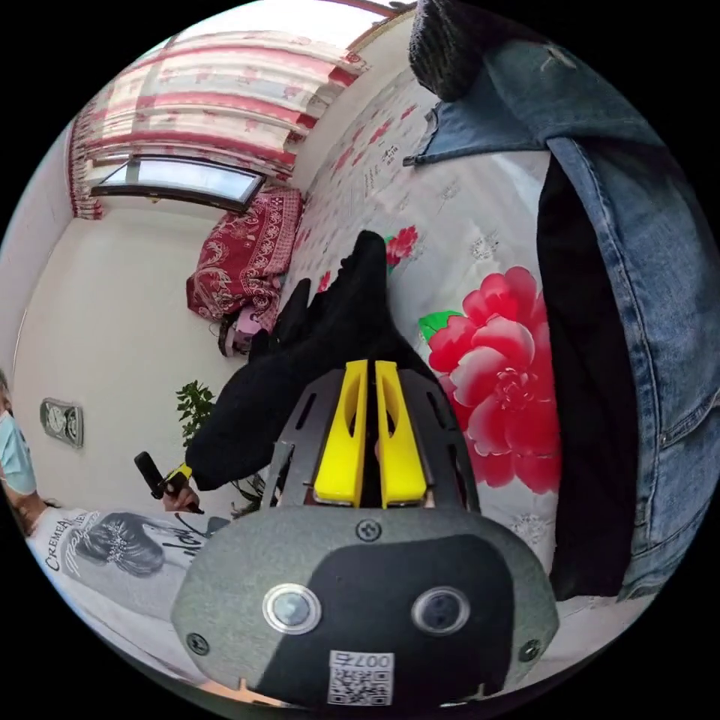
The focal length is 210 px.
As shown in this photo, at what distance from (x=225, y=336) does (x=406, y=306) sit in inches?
50.46

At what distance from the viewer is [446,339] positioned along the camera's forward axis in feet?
0.709

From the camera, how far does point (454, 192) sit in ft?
0.737

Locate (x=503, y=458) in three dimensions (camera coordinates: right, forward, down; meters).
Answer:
(0.119, 0.143, 0.075)

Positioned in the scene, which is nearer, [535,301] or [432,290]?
[535,301]

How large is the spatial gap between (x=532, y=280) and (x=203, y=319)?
175.8 centimetres

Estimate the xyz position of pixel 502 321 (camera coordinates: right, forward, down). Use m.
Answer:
(0.130, 0.164, -0.043)

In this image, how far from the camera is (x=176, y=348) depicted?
1.138 metres

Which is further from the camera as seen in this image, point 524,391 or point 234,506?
point 234,506

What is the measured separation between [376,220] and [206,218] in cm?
208.0

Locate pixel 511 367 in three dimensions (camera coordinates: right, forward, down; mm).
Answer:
(128, 153, -1)

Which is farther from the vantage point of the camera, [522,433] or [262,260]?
[262,260]

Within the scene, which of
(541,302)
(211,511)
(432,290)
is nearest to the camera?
(541,302)

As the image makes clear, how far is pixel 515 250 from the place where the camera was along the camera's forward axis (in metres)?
0.155

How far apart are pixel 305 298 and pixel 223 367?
3.439ft

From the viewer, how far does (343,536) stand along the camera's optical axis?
4.4cm

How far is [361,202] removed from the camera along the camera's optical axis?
0.480 m

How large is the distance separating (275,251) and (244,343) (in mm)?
617

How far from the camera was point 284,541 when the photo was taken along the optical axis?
0.042 m

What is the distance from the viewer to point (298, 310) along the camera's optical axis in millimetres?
655

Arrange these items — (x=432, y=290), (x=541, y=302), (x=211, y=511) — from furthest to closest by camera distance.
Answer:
(x=211, y=511) > (x=432, y=290) > (x=541, y=302)

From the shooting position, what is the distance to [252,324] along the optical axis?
1124 millimetres

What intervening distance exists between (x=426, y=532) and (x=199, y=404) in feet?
3.768
